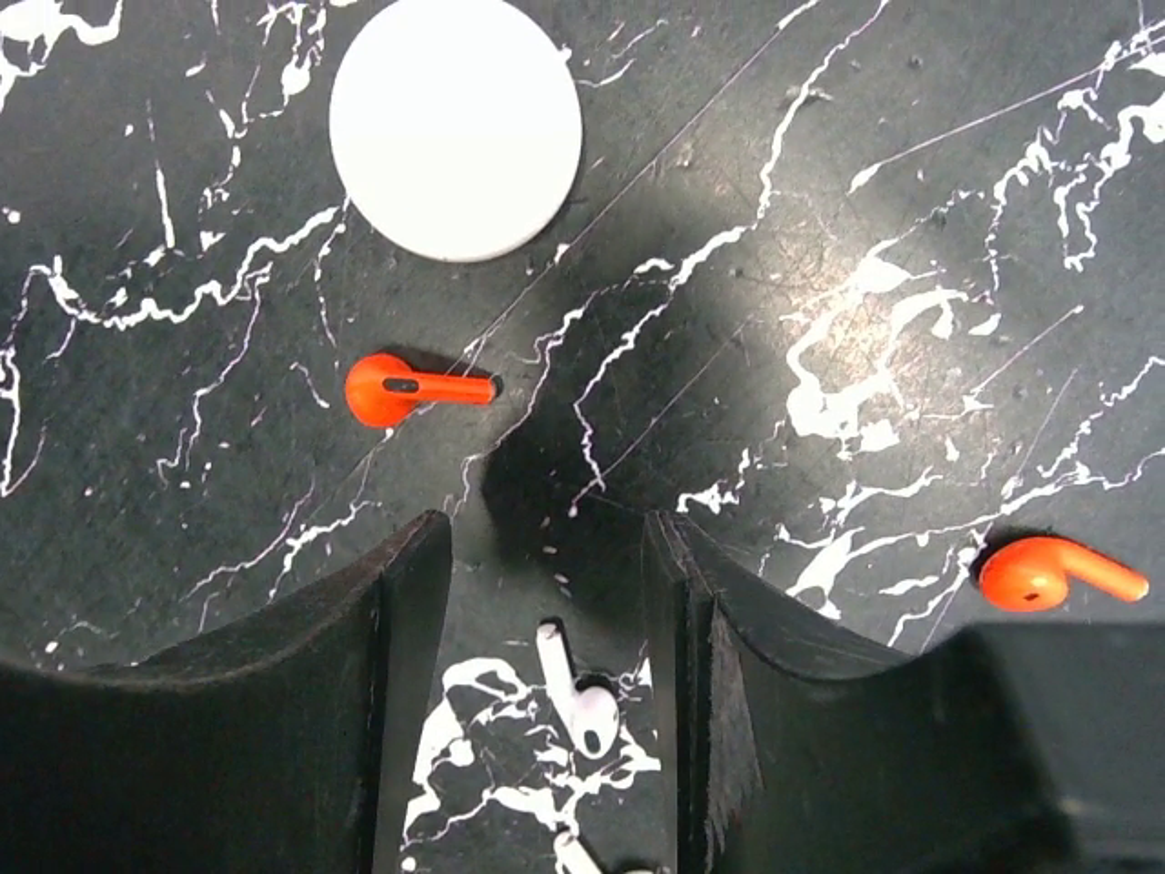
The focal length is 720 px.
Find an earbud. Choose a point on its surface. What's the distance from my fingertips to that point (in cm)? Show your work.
Where the fingertips would meet: at (544, 524), depth ≈ 14.9 cm
Earbud: at (1025, 574), depth ≈ 14.6 cm
Ahead = object depth - fingertip depth = 14.6 - 14.9 = -0.3 cm
Right of the fingertips ≈ 9.9 cm
Down from the fingertips ≈ 1.0 cm
Straight-line distance = √(ahead² + right² + down²) = √((-0.3)² + 9.9² + 1.0²) = 10.0 cm
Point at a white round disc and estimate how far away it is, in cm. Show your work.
Pixel: (455, 99)
Edges: (330, 131), (581, 131)
Size in pixels = 581 - 330 = 251 px
Physical size ≈ 4.9 cm
Distance = focal length × physical size / size in pixels = 720 × 4.9 / 251 = 14.1 cm
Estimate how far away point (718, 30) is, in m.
0.139
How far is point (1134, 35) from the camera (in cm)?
13.0
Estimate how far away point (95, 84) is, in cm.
16.1
